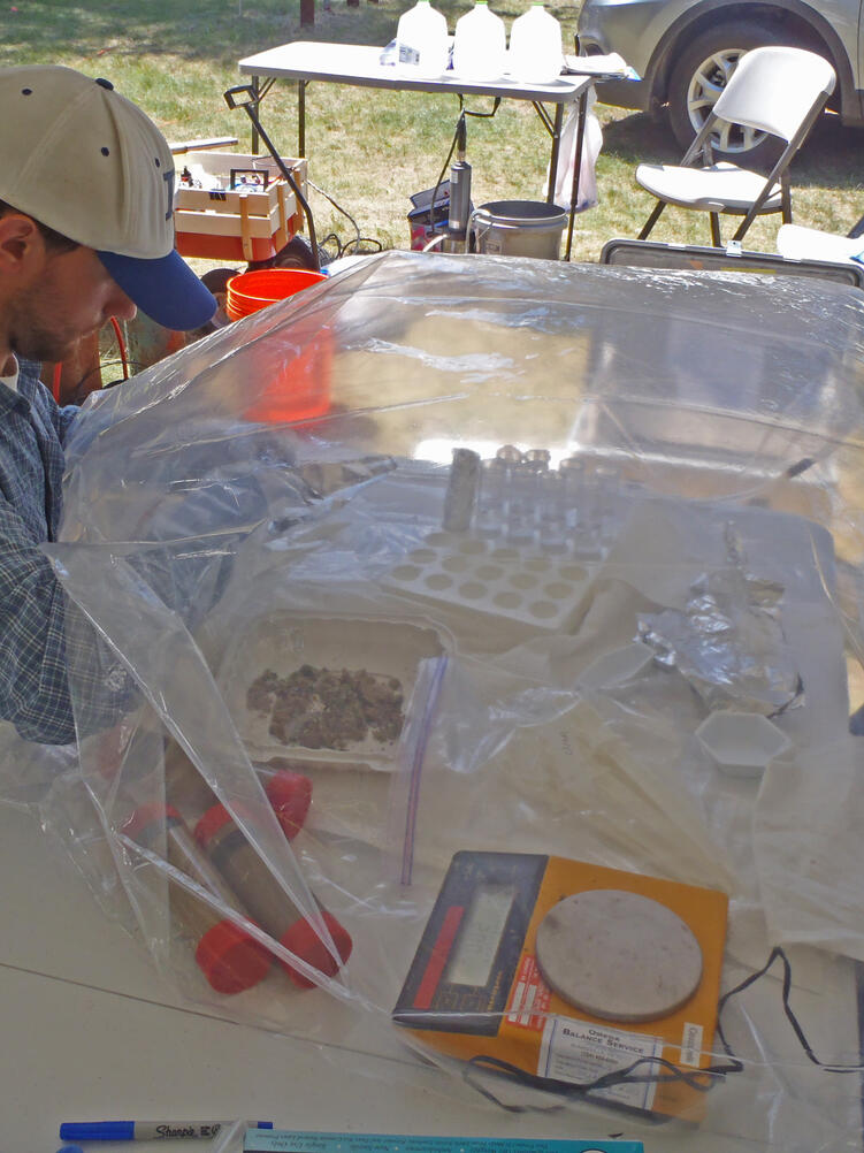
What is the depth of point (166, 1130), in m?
0.82
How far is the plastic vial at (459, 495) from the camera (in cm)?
142.9
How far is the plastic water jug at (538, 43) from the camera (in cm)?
405.5
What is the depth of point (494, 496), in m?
1.42
